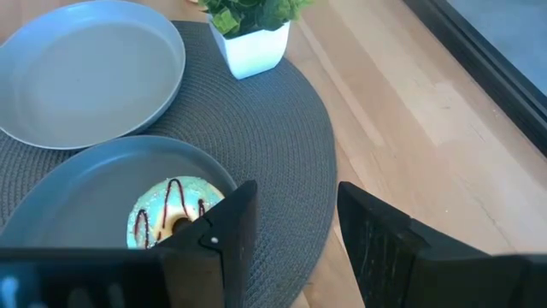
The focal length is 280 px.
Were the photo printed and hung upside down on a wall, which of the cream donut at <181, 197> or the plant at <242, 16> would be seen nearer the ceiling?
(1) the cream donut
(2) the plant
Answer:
(1)
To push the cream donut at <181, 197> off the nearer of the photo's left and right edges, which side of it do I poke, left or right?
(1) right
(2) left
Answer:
(1)
